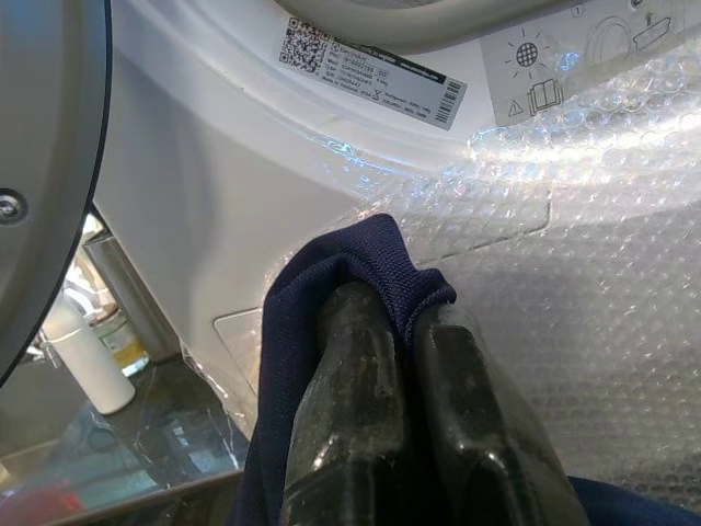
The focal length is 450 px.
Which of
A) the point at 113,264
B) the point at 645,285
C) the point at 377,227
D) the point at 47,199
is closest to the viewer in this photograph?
the point at 377,227

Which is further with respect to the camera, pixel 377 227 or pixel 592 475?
pixel 592 475

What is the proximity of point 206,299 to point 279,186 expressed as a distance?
74mm

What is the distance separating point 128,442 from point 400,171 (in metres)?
0.517

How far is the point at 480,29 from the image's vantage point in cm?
20.3

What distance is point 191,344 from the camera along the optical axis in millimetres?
248

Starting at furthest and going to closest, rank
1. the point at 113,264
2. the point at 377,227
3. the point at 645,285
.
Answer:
the point at 113,264 > the point at 645,285 > the point at 377,227

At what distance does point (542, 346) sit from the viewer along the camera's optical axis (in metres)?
0.235

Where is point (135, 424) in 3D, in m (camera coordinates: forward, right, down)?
(0.563, -0.279, 0.207)

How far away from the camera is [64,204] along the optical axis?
0.471ft

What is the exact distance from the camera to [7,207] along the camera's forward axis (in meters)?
0.132

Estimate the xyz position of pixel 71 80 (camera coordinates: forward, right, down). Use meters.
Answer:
(0.138, -0.088, -0.057)

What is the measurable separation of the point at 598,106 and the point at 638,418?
18.1 cm

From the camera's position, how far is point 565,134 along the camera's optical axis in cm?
20.7

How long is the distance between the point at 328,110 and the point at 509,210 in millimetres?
95

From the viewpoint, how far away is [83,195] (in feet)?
0.490

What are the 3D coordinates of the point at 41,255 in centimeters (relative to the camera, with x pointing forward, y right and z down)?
(14.2, -10.1, -0.2)

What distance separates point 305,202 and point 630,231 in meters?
0.154

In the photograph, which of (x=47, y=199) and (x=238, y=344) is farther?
(x=238, y=344)

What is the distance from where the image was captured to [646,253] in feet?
0.697

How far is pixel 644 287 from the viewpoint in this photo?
22.0 centimetres

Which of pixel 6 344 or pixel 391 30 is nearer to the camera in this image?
pixel 6 344

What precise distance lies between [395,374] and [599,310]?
0.199 m
